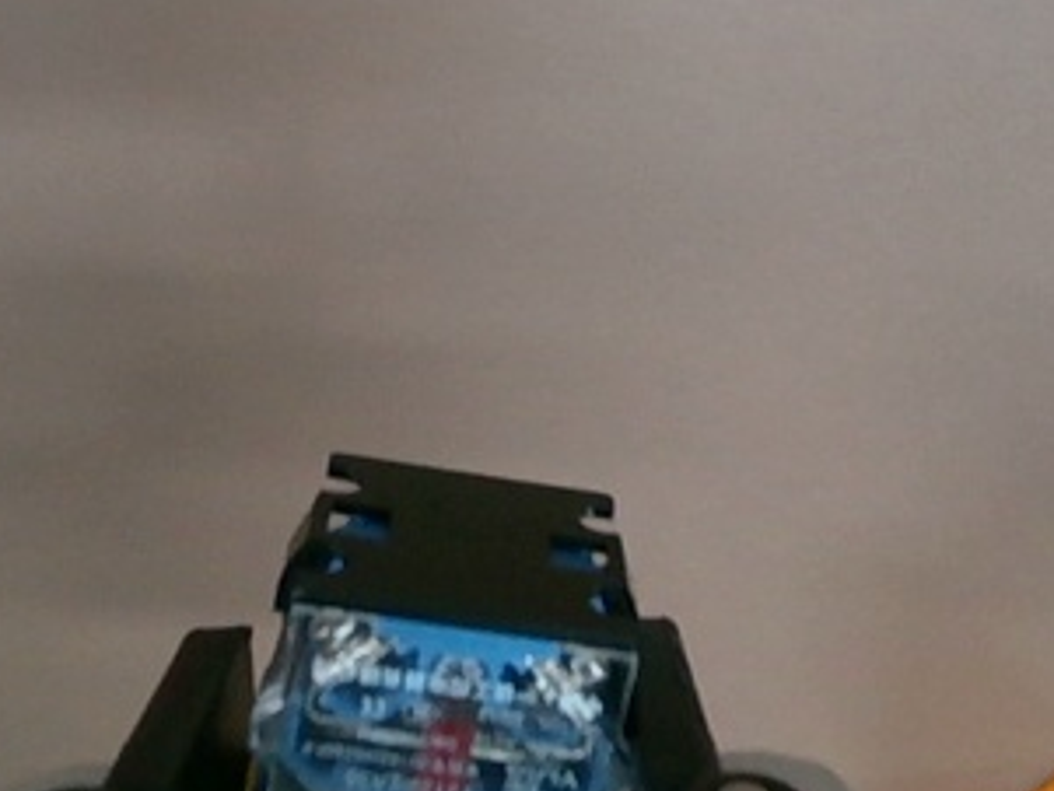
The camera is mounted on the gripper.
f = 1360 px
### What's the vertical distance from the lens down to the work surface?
Roughly 29.4cm.

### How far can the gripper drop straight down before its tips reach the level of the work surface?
Roughly 14.8cm.

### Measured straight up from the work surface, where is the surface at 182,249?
Roughly 0.0cm.

